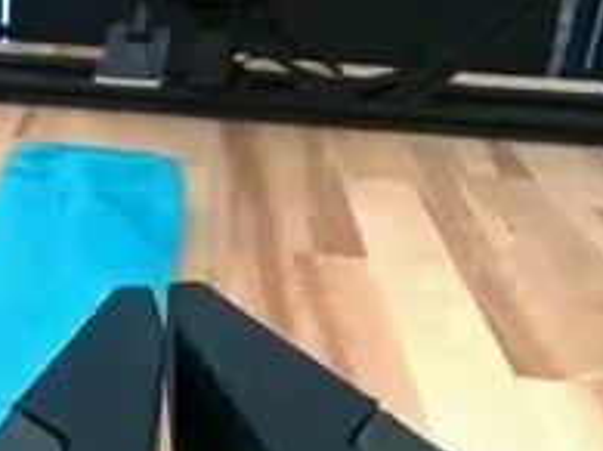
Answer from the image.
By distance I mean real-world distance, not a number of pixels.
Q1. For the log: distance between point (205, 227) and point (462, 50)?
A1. Estimated: 0.323 m.

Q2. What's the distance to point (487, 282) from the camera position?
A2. The depth is 0.569 m.

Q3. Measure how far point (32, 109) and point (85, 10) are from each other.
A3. Just about 0.714 m.

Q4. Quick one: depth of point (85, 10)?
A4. Somewhere near 1.416 m.

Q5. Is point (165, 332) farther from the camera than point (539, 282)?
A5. No.

